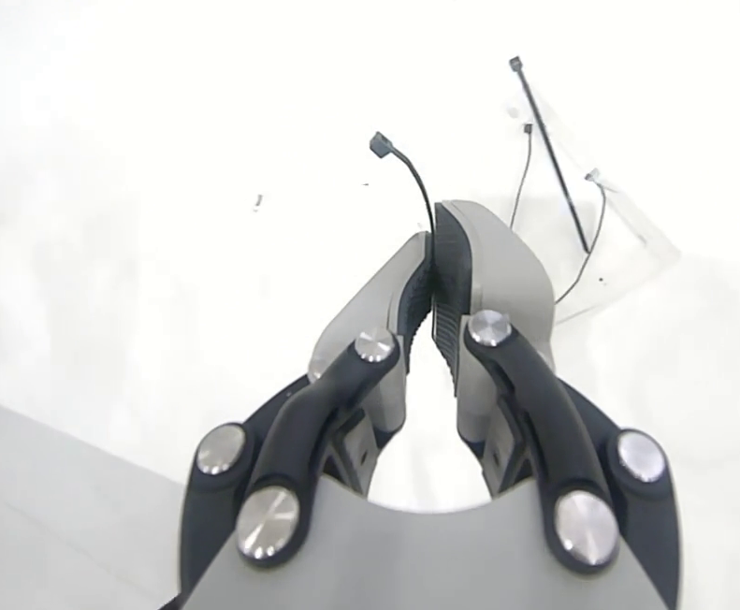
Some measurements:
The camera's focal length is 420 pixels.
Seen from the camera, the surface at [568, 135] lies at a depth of 181 millimetres.
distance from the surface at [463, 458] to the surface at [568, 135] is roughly 183 millimetres
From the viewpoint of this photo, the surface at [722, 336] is 173 millimetres away.
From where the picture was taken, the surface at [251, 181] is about 272 millimetres away.
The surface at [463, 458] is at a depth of 246 millimetres.
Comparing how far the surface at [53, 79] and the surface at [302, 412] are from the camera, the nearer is the surface at [302, 412].
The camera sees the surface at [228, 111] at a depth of 268 millimetres.
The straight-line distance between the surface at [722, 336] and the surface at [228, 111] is 303 millimetres.
